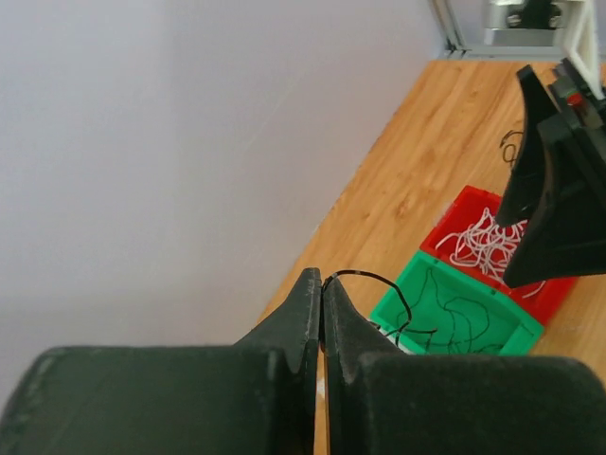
which is deeper pixel (324, 50) or pixel (104, 219)
Answer:
Pixel (324, 50) sits farther back.
What's the length of the vector from pixel (444, 174) to pixel (163, 110)?
Answer:
My estimate is 18.5 in.
Estimate the true distance between pixel (344, 93) and pixel (418, 341).
Answer:
Looks like 18.6 in.
Looking at this photo, would you say pixel (418, 341) is nearer to the camera than pixel (444, 174)?
Answer:
Yes.
how far is pixel (104, 219) from pixel (324, 50) in real life
Answer:
About 17.7 in apart.
From this vantage point, how far off is pixel (163, 110)?
Answer:
22.5 in from the camera.
Distance of pixel (464, 124) from the lens?
Answer:
29.4 in.
